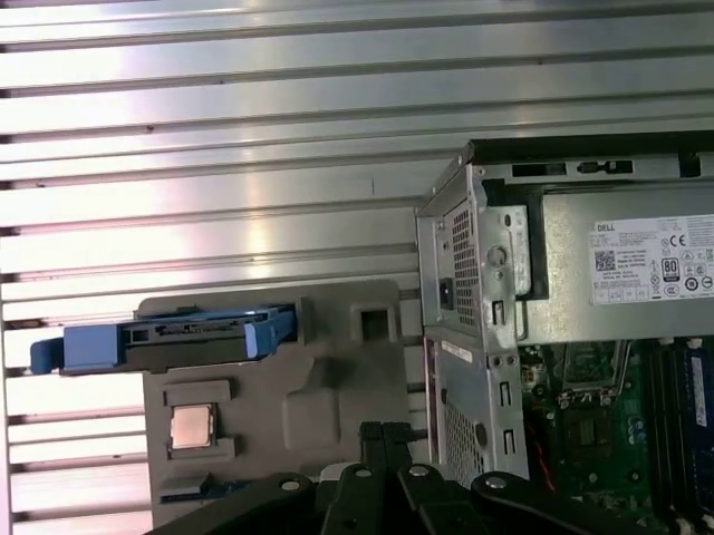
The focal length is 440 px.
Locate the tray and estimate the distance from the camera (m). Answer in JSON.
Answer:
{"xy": [334, 379], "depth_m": 0.368}

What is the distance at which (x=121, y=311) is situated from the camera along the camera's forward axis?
0.38m

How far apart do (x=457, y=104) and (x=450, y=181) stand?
16.7 cm

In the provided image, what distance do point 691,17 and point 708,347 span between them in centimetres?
29.5

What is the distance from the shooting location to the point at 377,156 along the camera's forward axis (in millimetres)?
384

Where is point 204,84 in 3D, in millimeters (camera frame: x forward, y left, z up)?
(384, 131, 165)

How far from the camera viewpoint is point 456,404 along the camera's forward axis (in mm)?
266

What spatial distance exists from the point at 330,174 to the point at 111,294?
8.44 inches

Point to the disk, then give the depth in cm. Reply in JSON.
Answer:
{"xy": [184, 333], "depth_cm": 22.1}

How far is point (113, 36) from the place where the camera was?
0.38 m

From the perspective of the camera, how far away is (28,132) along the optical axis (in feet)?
1.25

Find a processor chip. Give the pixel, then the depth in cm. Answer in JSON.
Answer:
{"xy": [191, 426], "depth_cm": 35.4}

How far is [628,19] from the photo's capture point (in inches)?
15.54

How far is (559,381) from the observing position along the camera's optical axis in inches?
14.10

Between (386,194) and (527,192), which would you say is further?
(386,194)

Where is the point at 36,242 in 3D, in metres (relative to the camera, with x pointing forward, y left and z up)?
(0.375, 0.273, 0.026)

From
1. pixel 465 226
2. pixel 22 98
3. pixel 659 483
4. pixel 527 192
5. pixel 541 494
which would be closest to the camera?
pixel 541 494

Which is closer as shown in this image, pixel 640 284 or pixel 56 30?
pixel 640 284

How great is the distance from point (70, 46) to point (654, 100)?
51.9cm

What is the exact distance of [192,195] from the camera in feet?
1.25
